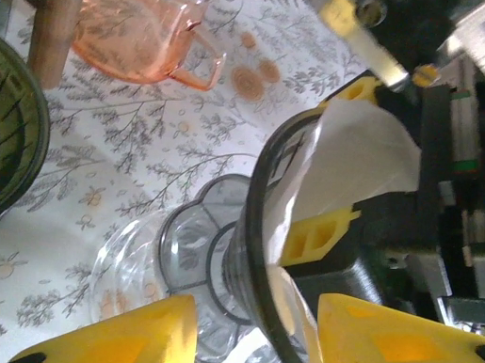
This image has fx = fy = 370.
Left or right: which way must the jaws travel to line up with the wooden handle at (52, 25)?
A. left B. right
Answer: A
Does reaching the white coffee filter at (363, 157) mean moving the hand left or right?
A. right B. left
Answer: A
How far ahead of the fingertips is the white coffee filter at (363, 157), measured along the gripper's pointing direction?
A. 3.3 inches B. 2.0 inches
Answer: B
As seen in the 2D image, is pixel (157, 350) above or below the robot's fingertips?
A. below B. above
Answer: A
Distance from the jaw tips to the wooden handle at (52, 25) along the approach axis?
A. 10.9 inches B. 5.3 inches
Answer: B
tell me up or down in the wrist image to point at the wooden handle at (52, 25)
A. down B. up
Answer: B
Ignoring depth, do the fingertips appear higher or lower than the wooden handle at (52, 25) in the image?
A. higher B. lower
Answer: B
